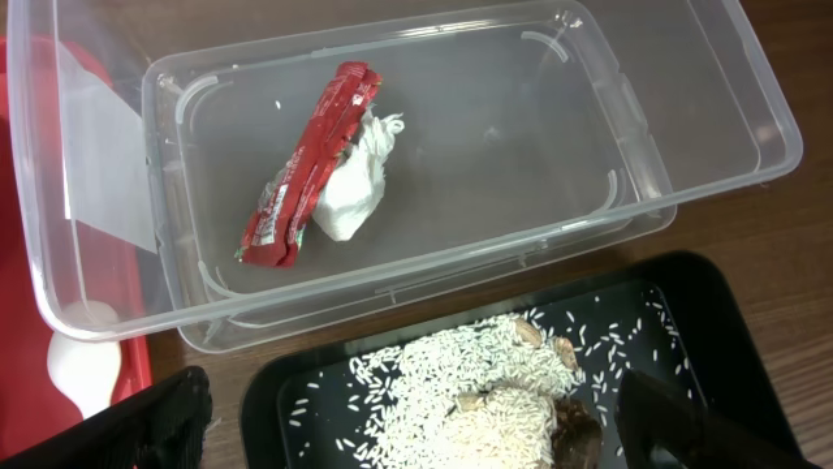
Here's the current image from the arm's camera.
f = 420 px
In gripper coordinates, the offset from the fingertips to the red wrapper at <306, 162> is 2.2 in left, 0.5 in up and 5.7 in forward.
